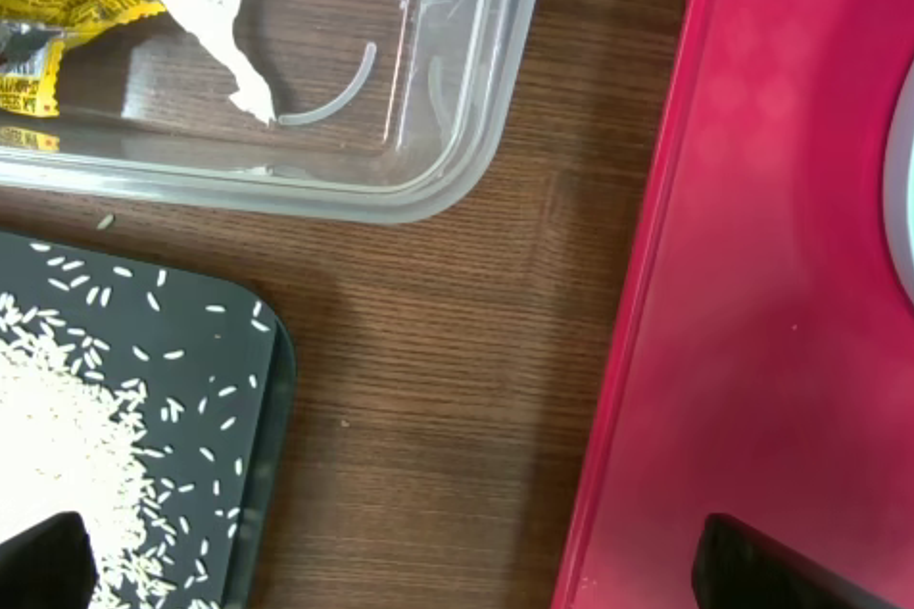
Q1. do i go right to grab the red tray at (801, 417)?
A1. Yes

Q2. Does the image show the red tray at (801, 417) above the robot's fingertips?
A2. Yes

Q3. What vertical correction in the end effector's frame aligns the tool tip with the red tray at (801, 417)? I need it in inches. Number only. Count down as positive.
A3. 3

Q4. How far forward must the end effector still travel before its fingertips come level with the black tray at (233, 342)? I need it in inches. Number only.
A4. 5

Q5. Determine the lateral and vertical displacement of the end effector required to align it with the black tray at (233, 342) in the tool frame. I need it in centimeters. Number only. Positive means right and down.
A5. (-6, 3)

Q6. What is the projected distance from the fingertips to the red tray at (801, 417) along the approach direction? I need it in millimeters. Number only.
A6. 131

